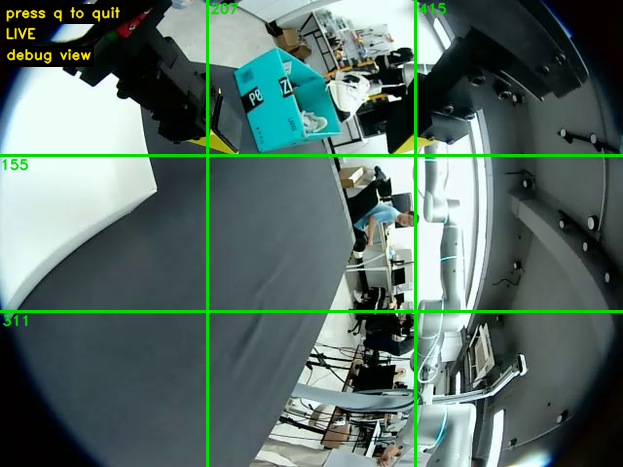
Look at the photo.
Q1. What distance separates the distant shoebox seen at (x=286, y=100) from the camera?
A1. The range from the camera to the distant shoebox seen at (x=286, y=100) is 45.2 cm.

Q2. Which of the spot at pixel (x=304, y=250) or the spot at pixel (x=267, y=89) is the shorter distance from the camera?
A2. In the comparison between the spot at pixel (x=304, y=250) and the spot at pixel (x=267, y=89), the closer to the camera is the spot at pixel (x=267, y=89).

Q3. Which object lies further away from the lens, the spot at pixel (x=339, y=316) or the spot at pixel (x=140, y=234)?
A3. For the spot at pixel (x=339, y=316) versus the spot at pixel (x=140, y=234), the deeper object is the spot at pixel (x=339, y=316).

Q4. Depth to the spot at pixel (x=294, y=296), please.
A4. The distance from the camera to the spot at pixel (x=294, y=296) comes out to 62.8 cm.

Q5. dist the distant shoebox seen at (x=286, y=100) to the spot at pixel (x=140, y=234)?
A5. The distant shoebox seen at (x=286, y=100) and the spot at pixel (x=140, y=234) are 44.9 cm apart.

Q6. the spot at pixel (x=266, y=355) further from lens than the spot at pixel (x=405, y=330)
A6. No

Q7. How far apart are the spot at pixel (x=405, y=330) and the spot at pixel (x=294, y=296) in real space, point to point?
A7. The spot at pixel (x=405, y=330) and the spot at pixel (x=294, y=296) sit about 316.4 cm from each other.

